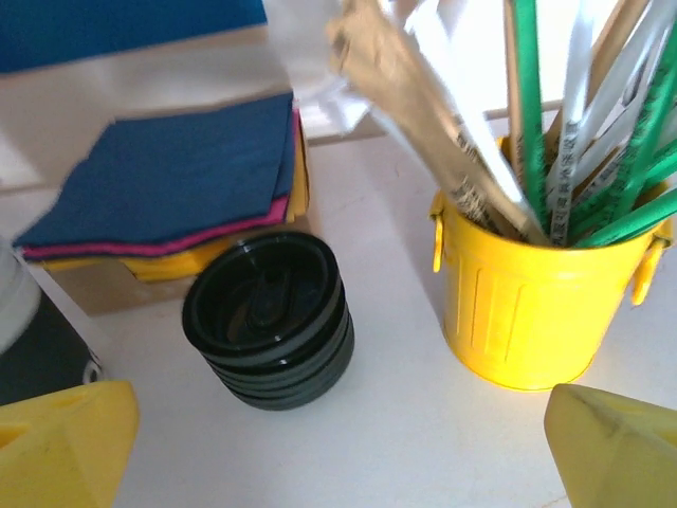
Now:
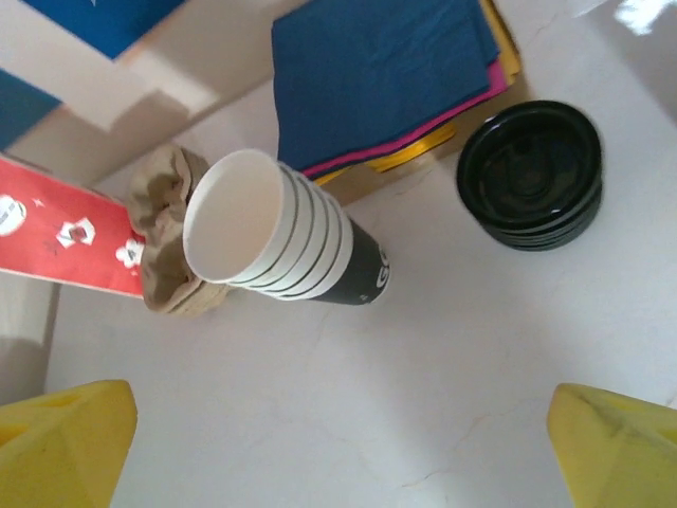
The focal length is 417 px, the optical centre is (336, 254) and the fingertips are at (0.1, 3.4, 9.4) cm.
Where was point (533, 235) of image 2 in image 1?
[254, 374]
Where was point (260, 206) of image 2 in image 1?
out of view
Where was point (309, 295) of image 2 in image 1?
out of view
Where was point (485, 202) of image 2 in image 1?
[216, 330]
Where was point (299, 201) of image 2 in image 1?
out of view
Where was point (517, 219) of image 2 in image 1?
[238, 346]
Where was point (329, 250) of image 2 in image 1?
out of view
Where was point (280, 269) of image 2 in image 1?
out of view
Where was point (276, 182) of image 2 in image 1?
out of view
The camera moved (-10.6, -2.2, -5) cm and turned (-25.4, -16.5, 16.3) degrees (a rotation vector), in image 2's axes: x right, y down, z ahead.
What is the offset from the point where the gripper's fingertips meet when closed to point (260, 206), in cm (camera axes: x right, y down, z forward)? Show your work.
Match in image 1: out of view, so can't triangulate
Depth ~ 26.3 cm
Right of the camera = (x - centre x) * depth / focal length = (260 - 336) * 26.3 / 417 = -4.8 cm
Down from the camera = (y - centre y) * depth / focal length = (206 - 254) * 26.3 / 417 = -3.0 cm
From the fingertips = (right, down, depth) - fingertips = (-4.8, -3.0, 26.3) - (0.1, 3.4, 9.4) = (-4.9, -6.4, 16.9) cm
Between the fingers? no
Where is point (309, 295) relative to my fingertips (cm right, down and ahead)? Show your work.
Match in image 1: out of view, so can't triangulate
Depth ~ 30.2 cm
Right of the camera = (x - centre x) * depth / focal length = (309 - 336) * 30.2 / 417 = -2.0 cm
Down from the camera = (y - centre y) * depth / focal length = (295 - 254) * 30.2 / 417 = 3.0 cm
From the fingertips = (right, down, depth) - fingertips = (-2.0, 3.0, 30.2) - (0.1, 3.4, 9.4) = (-2.1, -0.4, 20.8) cm
Between the fingers? no
